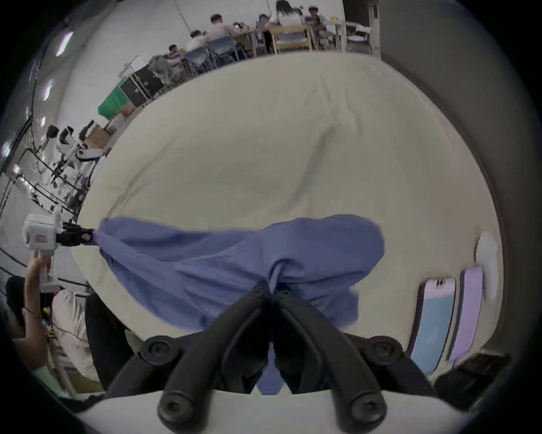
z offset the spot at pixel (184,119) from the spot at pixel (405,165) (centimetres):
26.0
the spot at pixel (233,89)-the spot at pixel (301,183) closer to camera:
spot at pixel (301,183)
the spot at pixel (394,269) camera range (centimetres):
16.9
